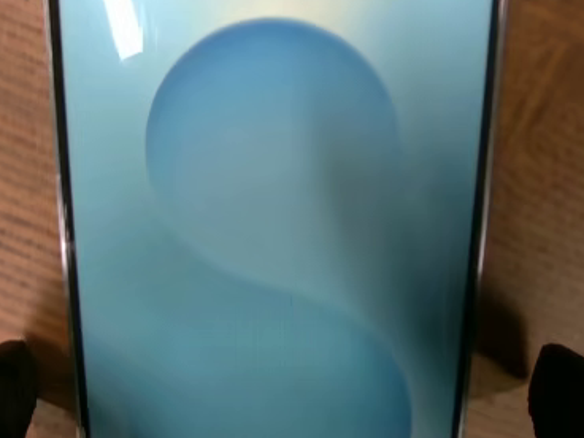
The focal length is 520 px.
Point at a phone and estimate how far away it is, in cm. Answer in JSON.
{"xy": [275, 27], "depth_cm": 8.2}
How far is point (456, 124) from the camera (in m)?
0.088
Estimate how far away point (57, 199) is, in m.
0.092
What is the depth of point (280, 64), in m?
0.083
